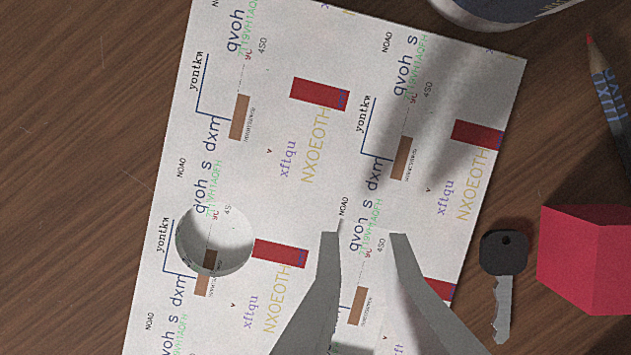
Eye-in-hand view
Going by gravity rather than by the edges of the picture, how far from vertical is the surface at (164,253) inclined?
90°

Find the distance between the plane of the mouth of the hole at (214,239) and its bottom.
7mm

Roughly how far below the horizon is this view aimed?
81°

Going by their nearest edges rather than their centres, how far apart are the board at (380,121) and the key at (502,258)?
8mm

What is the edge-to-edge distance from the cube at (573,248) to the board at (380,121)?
29mm

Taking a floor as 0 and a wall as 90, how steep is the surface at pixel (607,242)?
0°

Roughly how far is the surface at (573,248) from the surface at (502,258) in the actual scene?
26mm

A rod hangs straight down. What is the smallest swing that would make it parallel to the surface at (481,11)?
0°

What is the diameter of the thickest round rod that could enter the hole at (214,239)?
30mm

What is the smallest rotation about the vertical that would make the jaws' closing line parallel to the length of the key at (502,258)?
88°

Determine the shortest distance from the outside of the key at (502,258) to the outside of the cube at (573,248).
6mm

